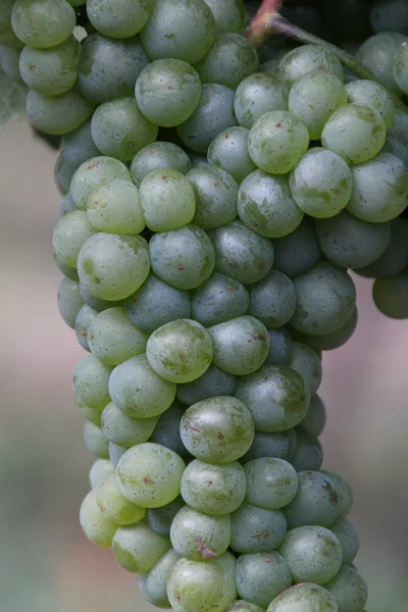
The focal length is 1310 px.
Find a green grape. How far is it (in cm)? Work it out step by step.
Location: (322, 300)
Edges: (310, 333), (337, 267)
Apparent size = sqrt((337 - 310)^2 + (333 - 267)^2) = 71 px
True size ≈ 1.5 cm
Distance = focal length * true size / apparent size = 1310 * 1.5 / 71 = 27.7 cm
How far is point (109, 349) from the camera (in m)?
0.261
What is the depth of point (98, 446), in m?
0.284
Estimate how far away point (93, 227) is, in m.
0.263
